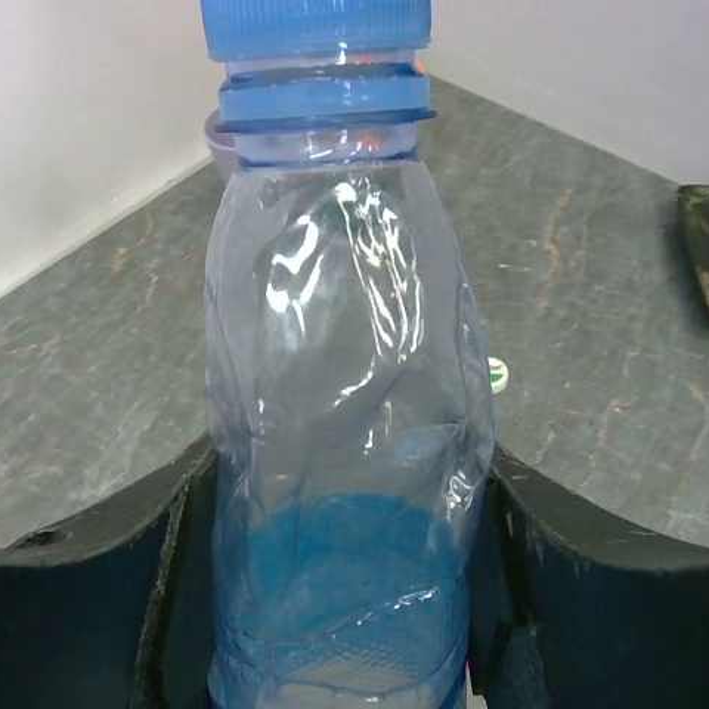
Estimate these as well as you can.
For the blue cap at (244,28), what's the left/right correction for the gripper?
left 0.5 in
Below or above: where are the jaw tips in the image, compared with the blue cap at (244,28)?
below
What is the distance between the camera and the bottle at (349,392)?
3.1 in
